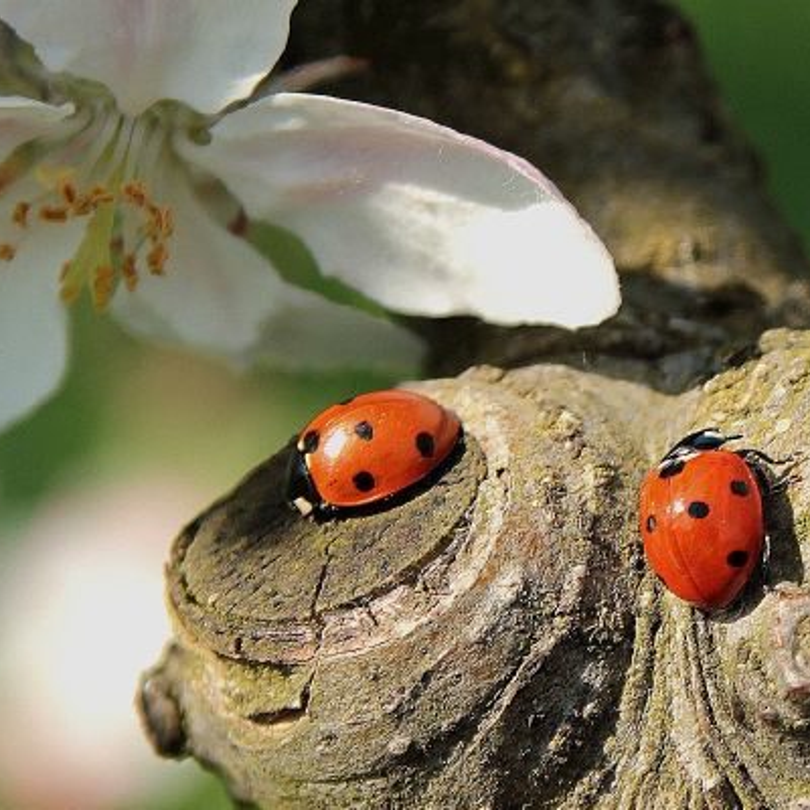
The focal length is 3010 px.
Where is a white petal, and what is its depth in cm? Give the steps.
Location: (414, 211)
Edge pixels: (213, 128), (618, 294)
Size in pixels = √((618 - 213)² + (294 - 128)²) = 438 px
Actual size ≈ 1.8 cm
Distance from the camera = focal length · actual size / size in pixels = 3010 · 1.8 / 438 = 12.4 cm
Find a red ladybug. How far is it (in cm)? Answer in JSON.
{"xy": [703, 519], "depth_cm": 11.2}
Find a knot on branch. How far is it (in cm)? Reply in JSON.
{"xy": [808, 646], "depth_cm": 11.5}
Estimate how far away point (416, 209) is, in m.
0.128
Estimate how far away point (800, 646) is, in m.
0.115
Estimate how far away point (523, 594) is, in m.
0.119
